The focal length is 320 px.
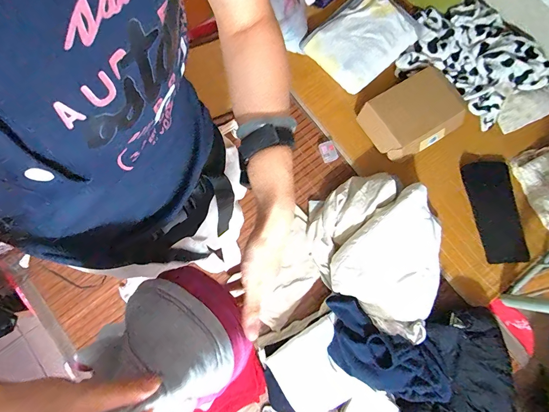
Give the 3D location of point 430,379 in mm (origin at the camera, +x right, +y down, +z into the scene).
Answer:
(519, 584, 1102)

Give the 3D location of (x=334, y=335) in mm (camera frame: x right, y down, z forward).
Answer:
(212, 471, 1164)

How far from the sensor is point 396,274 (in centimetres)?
119.5

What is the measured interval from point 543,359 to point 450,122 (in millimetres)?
1229

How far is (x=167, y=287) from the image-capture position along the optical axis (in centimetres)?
37.2

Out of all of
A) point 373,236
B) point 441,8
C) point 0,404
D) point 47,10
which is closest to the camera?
point 47,10

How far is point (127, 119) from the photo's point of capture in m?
0.167

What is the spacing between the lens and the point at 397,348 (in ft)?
3.638

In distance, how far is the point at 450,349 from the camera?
1.137 meters

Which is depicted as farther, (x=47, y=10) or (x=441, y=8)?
(x=441, y=8)

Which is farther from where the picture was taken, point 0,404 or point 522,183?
point 522,183

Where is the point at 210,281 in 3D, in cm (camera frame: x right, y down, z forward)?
(-8.2, 9.6, 39.4)

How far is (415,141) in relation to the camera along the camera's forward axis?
4.531 ft

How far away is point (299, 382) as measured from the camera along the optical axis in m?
1.144

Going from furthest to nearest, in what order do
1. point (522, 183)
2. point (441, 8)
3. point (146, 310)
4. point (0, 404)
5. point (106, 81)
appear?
point (441, 8)
point (522, 183)
point (146, 310)
point (0, 404)
point (106, 81)

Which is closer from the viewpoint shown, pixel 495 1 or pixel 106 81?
pixel 106 81

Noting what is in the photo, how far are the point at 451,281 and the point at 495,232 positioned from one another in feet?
0.876

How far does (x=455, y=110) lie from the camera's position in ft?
4.605

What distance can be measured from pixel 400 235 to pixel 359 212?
0.548 ft

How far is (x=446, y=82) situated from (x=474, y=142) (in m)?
0.293

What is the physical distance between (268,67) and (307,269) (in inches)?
41.33

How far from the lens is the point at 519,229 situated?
135.0 cm

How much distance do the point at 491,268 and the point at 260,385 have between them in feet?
3.342
